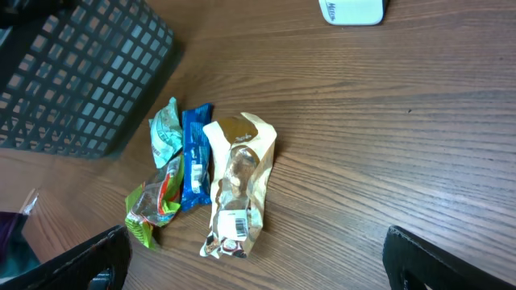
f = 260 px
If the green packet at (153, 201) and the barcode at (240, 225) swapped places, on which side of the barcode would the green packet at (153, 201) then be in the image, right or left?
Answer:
right
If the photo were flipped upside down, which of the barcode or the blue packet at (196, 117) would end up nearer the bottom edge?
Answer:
the blue packet
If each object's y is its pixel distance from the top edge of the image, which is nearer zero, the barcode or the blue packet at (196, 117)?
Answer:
the blue packet
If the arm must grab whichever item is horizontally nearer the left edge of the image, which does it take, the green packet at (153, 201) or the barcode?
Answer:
the green packet
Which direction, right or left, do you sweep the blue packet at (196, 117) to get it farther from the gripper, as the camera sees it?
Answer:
left
